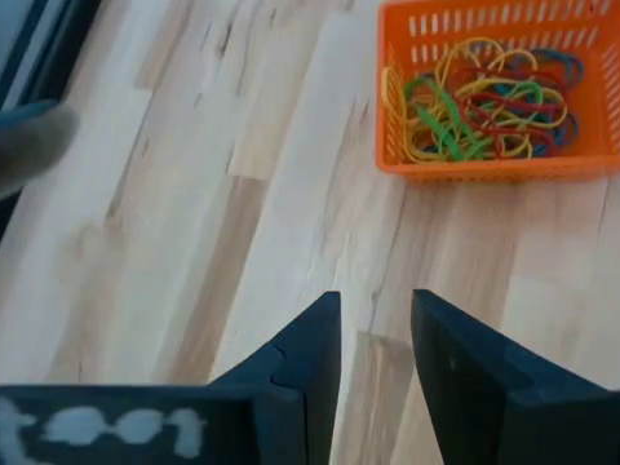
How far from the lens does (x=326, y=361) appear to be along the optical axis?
0.243ft

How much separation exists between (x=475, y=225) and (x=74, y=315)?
30.7cm

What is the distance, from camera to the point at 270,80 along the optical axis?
1.102ft

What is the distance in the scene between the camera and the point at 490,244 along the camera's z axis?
0.848 ft

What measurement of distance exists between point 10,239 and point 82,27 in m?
0.202

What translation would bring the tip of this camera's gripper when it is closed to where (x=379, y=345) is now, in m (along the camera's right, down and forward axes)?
(0.026, 0.052, 0.156)

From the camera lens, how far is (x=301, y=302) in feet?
0.938

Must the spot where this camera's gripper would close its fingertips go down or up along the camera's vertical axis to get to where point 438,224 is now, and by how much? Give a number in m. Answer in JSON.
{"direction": "up", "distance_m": 0.026}

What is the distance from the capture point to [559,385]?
57 millimetres

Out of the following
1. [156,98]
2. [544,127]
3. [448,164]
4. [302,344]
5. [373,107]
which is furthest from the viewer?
[156,98]

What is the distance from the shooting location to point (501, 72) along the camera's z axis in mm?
257

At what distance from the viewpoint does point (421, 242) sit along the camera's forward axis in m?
0.272

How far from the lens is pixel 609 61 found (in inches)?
9.80

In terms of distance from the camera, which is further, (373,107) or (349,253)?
(373,107)

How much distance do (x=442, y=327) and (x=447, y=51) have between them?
249 millimetres

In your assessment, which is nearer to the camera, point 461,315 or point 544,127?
point 461,315

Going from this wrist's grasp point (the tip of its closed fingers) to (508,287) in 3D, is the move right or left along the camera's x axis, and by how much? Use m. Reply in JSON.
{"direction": "right", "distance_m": 0.105}

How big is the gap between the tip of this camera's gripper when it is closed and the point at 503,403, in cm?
5.2

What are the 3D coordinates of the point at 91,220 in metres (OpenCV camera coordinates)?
(-0.177, -0.010, 0.353)

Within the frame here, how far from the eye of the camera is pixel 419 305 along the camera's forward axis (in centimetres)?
9.7

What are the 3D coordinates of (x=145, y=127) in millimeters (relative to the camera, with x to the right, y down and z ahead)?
(-137, -88, 360)

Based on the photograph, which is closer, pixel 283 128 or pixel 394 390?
pixel 394 390

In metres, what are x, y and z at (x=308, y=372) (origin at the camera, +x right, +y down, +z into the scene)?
(0.000, 0.021, 0.064)

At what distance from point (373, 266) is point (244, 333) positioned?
0.330ft

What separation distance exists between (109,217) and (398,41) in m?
0.259

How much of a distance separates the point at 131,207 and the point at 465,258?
0.258m

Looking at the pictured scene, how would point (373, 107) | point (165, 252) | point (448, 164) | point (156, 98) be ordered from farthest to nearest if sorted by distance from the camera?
1. point (156, 98)
2. point (165, 252)
3. point (373, 107)
4. point (448, 164)
